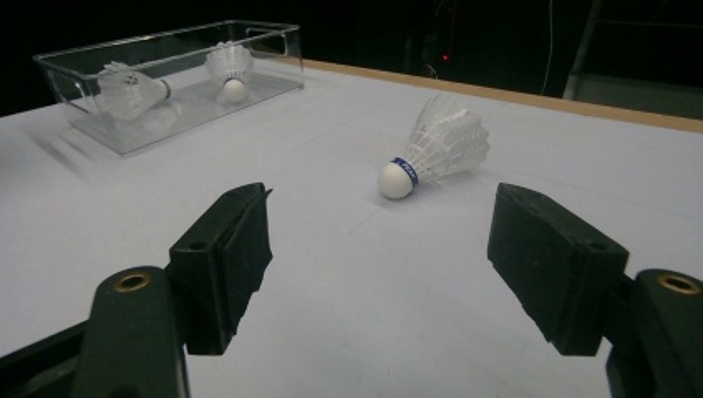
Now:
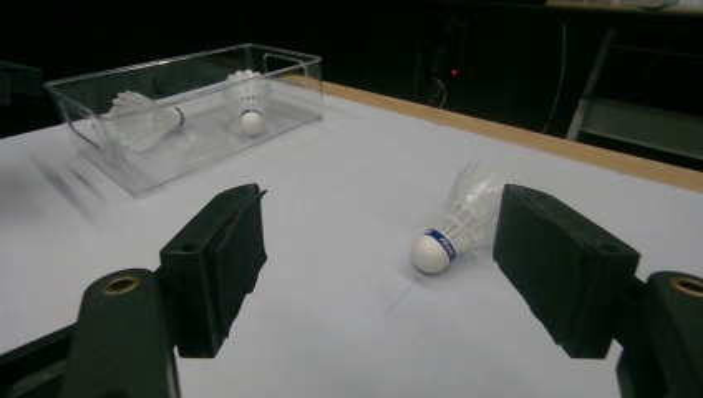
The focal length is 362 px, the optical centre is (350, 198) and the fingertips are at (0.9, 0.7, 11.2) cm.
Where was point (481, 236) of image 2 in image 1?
[441, 162]
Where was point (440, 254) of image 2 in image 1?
[403, 179]
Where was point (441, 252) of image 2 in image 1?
[405, 177]
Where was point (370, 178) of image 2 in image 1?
[346, 131]
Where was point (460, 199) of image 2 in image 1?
[420, 129]
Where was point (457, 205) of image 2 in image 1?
[419, 134]
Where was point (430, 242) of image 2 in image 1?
[394, 169]
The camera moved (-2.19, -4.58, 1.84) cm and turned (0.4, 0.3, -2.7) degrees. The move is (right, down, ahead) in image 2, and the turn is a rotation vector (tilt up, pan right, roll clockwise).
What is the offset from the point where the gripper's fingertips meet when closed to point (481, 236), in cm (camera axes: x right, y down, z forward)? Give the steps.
Same point in image 1: (441, 162)
Lens distortion: small
With the camera's turn undone = (441, 162) rotated by (-0.4, -0.3, 2.7) degrees = (440, 169)
Shift in y = 169 - 236 = -67 px
Pixels from centre = 169 - 198 = -29 px
Depth = (focal length * move down - pixels from centre * move ahead) / shift = (362 * (-4.58) - (-29) * 1.84) / (-67) = (-1657.96 - (-53.36)) / (-67) = -1604.6 / (-67) = 23.9 cm
Right of the camera = (x - centre x) * depth / focal length = (481 - 350) * 23.9 / 362 = 8.6 cm
Down from the camera = (y - centre y) * depth / focal length = (236 - 198) * 23.9 / 362 = 2.5 cm
Offset = (right, down, depth) - fingertips = (8.6, 2.5, 23.9) - (0.9, 0.7, 11.2) = (7.7, 1.8, 12.7) cm
Between the fingers? no
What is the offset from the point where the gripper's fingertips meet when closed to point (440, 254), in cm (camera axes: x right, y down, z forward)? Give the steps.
Same point in image 1: (403, 179)
Lens distortion: small
With the camera's turn undone = (403, 179) rotated by (-0.4, -0.3, 2.7) degrees = (402, 184)
Shift in y = 184 - 254 = -70 px
Pixels from centre = 184 - 198 = -14 px
Depth = (focal length * move down - pixels from centre * move ahead) / shift = (362 * (-4.58) - (-14) * 1.84) / (-70) = (-1657.96 - (-25.76)) / (-70) = -1632.2 / (-70) = 23.3 cm
Right of the camera = (x - centre x) * depth / focal length = (440 - 350) * 23.3 / 362 = 5.8 cm
Down from the camera = (y - centre y) * depth / focal length = (254 - 198) * 23.3 / 362 = 3.6 cm
Offset = (right, down, depth) - fingertips = (5.8, 3.6, 23.3) - (0.9, 0.7, 11.2) = (4.9, 2.9, 12.1) cm
Between the fingers? no
